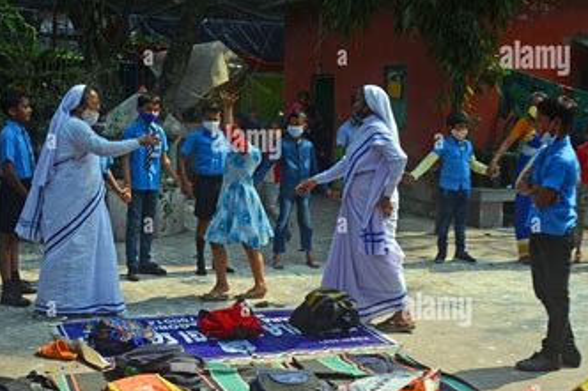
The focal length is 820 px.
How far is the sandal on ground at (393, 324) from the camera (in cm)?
627.0
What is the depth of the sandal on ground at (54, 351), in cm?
542.6
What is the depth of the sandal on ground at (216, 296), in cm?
710.2
